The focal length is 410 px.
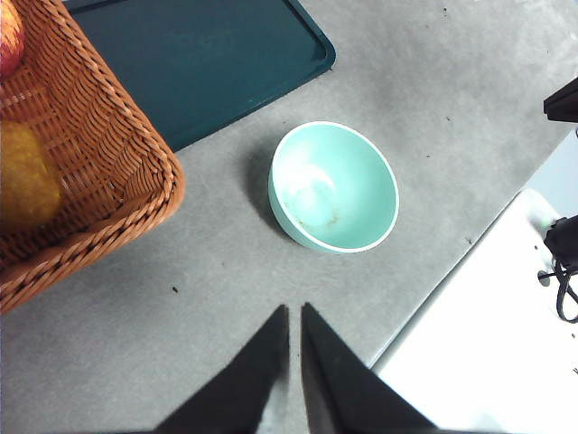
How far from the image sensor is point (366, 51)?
506 millimetres

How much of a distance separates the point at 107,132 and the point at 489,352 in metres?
0.404

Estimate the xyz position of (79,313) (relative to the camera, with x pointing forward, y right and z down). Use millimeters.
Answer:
(291, -152, 68)

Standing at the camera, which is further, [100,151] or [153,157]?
[100,151]

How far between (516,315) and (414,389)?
161 millimetres

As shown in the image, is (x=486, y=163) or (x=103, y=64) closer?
(x=103, y=64)

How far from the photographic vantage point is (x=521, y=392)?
416mm

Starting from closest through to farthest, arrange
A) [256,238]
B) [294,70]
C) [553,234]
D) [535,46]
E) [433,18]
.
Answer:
1. [256,238]
2. [294,70]
3. [553,234]
4. [433,18]
5. [535,46]

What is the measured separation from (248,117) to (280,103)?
0.043 m

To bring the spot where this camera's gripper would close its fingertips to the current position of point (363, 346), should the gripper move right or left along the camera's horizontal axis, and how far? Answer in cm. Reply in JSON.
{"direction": "right", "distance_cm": 5.9}

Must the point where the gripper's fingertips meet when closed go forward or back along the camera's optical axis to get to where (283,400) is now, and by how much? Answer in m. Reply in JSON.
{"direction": "back", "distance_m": 0.019}

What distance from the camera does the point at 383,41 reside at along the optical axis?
52.6 centimetres

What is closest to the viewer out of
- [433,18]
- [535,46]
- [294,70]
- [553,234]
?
[294,70]

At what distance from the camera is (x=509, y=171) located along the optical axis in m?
0.535

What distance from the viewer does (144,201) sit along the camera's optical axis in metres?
0.283

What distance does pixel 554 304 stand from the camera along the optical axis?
0.477 meters

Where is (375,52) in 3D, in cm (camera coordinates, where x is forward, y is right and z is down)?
(51.3, 9.9, -20.5)

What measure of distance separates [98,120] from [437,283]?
34.5 cm

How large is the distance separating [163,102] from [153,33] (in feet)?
0.245

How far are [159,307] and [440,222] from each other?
0.307 m

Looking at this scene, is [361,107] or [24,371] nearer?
[24,371]

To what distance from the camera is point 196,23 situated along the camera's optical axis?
0.414 m

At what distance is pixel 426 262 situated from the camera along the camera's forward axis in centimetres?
42.9

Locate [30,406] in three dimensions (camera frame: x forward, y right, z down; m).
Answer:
(0.262, -0.170, 0.121)

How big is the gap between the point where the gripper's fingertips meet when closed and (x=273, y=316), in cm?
1.5

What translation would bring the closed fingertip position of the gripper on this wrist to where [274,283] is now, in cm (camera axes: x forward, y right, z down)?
(23.3, -2.0, 2.8)

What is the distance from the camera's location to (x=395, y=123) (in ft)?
1.587
